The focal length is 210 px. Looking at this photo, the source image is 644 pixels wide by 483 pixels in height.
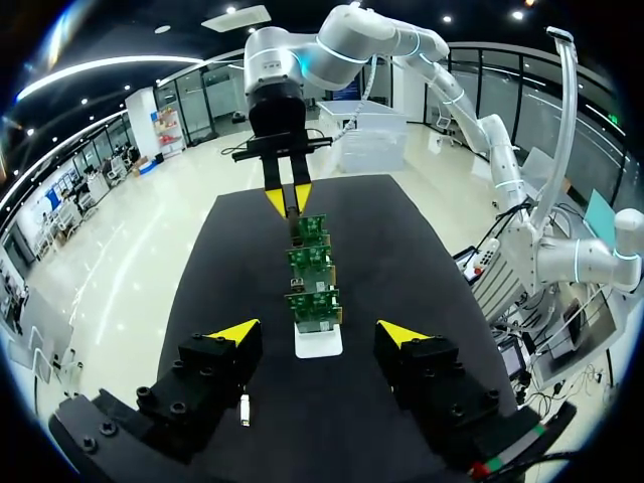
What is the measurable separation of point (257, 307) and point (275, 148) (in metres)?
0.30

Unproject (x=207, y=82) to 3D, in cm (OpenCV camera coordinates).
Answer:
(-313.1, -438.7, 378.3)

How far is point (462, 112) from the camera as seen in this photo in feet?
1.61

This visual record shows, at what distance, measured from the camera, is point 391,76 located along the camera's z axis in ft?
13.37

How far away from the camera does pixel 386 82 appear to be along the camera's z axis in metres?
4.25

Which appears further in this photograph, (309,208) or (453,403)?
(309,208)

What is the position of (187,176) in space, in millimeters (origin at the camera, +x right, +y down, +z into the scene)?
(-2451, -1226, 3099)

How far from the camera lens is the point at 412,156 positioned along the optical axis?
3.11 metres

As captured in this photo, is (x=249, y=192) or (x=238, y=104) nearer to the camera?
(x=249, y=192)

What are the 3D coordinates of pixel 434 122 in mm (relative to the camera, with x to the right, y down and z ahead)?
(3022, -3363, 4530)

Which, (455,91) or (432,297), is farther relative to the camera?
(455,91)

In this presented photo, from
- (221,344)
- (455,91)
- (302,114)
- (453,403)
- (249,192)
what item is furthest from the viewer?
(249,192)

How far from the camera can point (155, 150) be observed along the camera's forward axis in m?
4.05

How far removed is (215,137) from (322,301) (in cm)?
601.2

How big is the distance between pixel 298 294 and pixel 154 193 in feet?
13.68

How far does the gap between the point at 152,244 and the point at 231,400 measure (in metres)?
2.67

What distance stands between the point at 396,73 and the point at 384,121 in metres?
3.63

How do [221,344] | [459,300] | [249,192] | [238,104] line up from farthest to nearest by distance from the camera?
[238,104]
[249,192]
[459,300]
[221,344]

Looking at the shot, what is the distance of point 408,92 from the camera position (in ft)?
13.47

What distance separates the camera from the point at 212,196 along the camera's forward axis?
2.45 metres

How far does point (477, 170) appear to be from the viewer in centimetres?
282.6

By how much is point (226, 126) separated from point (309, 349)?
19.676ft

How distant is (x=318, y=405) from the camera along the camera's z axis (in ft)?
0.85
